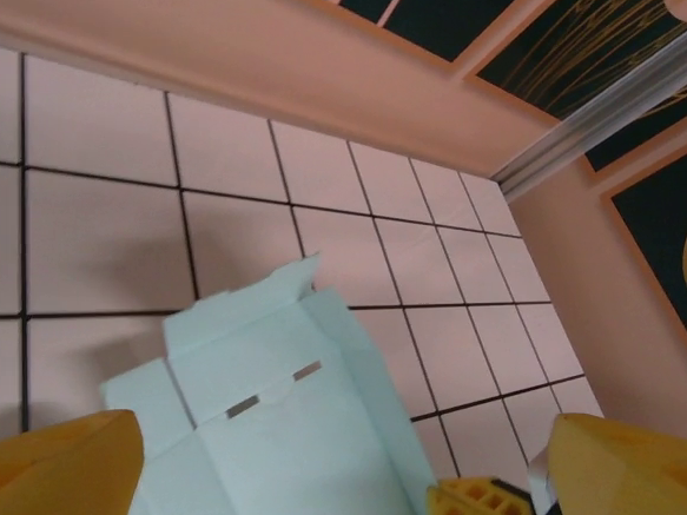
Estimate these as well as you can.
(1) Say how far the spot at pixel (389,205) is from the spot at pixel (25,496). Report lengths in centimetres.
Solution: 46.4 centimetres
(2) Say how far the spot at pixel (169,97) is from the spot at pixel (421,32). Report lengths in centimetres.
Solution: 24.6 centimetres
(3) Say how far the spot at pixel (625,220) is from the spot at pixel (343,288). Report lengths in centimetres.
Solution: 44.9 centimetres
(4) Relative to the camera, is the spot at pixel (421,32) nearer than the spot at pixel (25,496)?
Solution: nope
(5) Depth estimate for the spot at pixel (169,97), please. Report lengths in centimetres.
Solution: 38.7 centimetres
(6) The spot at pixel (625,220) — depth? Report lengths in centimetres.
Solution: 63.0 centimetres
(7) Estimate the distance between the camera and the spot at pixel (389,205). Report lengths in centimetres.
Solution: 50.6 centimetres
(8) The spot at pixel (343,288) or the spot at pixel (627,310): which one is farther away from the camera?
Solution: the spot at pixel (627,310)
